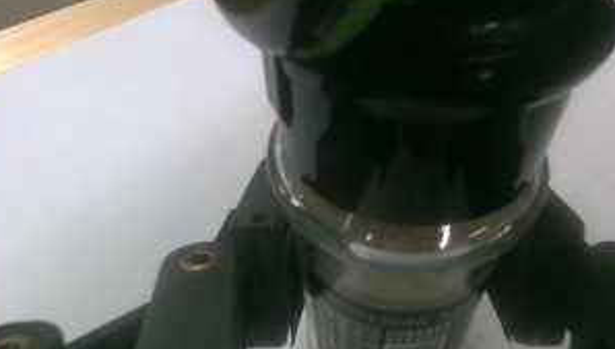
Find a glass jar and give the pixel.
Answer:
(393,333)

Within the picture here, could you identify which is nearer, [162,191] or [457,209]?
[457,209]

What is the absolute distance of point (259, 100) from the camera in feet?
0.699

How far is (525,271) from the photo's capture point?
69 mm

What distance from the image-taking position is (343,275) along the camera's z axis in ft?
0.204

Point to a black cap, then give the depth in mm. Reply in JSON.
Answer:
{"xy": [424, 65], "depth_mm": 41}

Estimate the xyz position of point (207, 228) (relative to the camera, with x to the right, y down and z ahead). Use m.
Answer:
(-0.034, 0.018, 0.159)

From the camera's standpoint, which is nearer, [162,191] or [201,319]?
[201,319]

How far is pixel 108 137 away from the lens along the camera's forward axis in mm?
198

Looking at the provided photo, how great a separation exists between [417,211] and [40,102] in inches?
8.68

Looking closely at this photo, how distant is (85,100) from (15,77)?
4.8 centimetres

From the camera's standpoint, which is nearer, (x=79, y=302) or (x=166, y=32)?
(x=79, y=302)

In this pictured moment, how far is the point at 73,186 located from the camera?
17.8 centimetres

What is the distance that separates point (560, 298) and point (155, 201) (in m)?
0.139

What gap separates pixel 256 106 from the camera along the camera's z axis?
209 millimetres

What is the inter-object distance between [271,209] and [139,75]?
184 mm

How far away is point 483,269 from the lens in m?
0.062

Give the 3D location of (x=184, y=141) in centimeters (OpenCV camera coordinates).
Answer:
(-5.2, -1.4, 19.4)

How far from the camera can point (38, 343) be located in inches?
2.32
